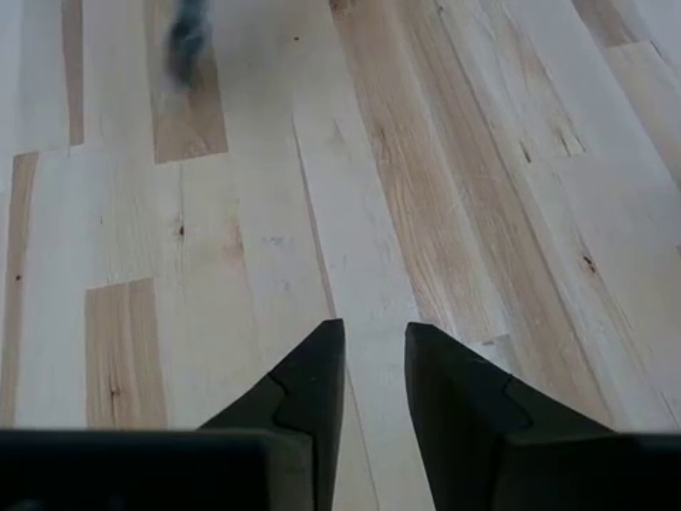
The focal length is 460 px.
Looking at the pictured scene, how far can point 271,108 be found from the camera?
302 millimetres

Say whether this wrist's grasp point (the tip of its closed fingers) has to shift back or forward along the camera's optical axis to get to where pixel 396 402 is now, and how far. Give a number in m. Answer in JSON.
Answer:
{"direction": "forward", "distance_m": 0.123}

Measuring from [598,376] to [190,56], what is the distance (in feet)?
1.047

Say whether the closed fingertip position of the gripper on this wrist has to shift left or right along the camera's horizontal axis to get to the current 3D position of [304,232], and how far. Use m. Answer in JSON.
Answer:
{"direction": "left", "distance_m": 0.030}

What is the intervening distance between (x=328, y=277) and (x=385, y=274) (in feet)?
0.104

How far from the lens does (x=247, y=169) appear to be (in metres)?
0.284

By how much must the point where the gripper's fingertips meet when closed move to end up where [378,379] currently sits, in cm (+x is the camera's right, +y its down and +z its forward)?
(1.1, 4.5, 12.7)

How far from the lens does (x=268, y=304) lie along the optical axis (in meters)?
0.251

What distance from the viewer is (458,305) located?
25.2 cm

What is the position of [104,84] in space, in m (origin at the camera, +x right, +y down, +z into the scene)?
(-0.160, -0.116, 0.308)

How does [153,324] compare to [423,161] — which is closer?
[153,324]

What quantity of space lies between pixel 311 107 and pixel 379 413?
0.195 m

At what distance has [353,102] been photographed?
0.305 m

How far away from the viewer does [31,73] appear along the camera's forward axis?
1.021 ft

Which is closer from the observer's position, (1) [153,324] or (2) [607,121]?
(1) [153,324]

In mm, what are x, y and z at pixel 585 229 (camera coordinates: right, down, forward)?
(143, -15, 271)

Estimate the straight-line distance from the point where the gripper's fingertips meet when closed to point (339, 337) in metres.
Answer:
0.017

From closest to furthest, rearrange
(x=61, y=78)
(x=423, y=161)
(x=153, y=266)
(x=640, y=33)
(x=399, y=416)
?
(x=399, y=416), (x=153, y=266), (x=423, y=161), (x=61, y=78), (x=640, y=33)

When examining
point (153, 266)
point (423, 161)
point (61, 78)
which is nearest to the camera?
point (153, 266)

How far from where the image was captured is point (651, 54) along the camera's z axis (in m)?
0.323

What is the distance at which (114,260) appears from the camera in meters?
0.259

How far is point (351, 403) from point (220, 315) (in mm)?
83

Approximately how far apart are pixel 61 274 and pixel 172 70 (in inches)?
6.13

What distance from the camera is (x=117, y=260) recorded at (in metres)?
0.259

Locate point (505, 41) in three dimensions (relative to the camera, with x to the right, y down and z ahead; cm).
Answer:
(11.7, -15.1, 32.7)

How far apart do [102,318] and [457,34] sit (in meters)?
0.298

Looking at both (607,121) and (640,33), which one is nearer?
(607,121)
